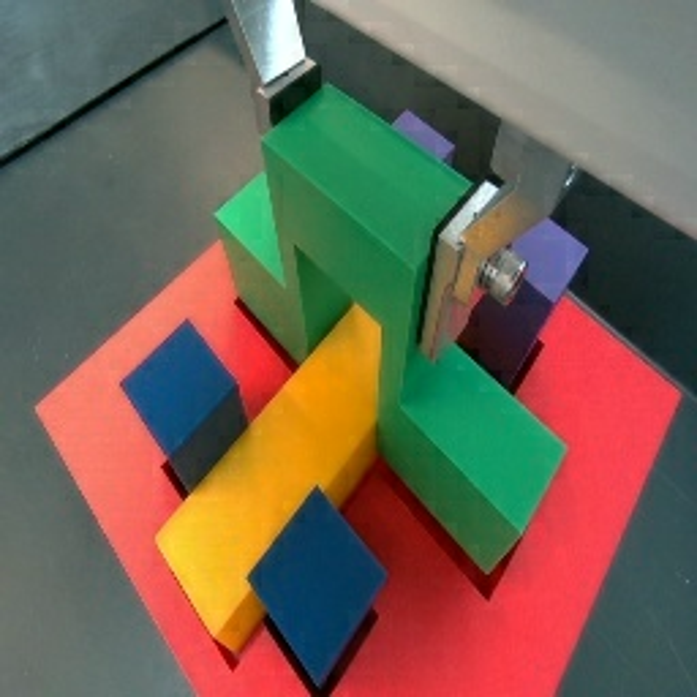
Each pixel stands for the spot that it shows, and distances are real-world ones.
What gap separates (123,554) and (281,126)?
146 millimetres

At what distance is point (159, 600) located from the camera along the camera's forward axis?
0.172 metres

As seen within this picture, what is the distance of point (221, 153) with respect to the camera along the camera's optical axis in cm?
35.5

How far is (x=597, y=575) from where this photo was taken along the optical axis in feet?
0.589

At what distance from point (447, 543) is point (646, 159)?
0.627 feet

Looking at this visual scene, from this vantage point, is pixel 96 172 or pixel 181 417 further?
pixel 96 172

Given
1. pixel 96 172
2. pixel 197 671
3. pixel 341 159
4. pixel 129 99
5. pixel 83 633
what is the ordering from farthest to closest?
pixel 129 99, pixel 96 172, pixel 83 633, pixel 197 671, pixel 341 159

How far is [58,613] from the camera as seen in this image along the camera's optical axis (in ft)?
0.711

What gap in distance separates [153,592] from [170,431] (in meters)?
0.065

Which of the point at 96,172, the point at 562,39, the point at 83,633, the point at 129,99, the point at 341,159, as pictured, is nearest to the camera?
the point at 562,39

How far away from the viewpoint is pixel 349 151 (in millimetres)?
130

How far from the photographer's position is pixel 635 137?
60mm

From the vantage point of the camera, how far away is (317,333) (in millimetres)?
197

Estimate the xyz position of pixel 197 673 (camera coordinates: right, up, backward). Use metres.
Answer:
(-0.055, -0.094, -0.163)

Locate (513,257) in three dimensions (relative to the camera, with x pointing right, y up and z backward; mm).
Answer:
(44, 17, -107)

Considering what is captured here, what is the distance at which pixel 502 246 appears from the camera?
101mm

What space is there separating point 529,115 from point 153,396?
0.131 m

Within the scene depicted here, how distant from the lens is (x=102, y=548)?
230 mm

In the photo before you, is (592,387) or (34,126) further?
(34,126)

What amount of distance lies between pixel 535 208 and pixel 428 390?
0.245 feet

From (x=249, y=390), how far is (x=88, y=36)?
32.1cm

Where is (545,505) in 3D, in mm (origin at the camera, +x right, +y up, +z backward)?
(93, -53, -191)

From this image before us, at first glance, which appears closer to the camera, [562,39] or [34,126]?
[562,39]
